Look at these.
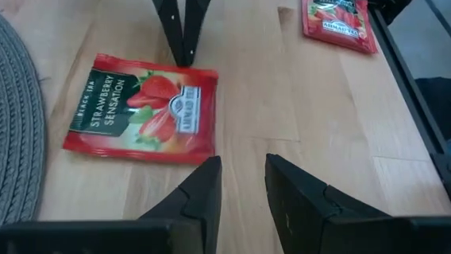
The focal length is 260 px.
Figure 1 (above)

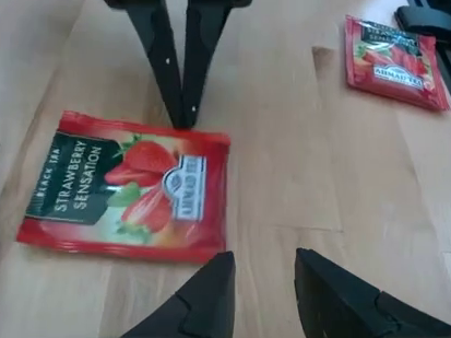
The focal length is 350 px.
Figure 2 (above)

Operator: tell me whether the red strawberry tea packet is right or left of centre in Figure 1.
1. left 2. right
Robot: 1
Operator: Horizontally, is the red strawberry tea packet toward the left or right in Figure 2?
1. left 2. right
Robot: 1
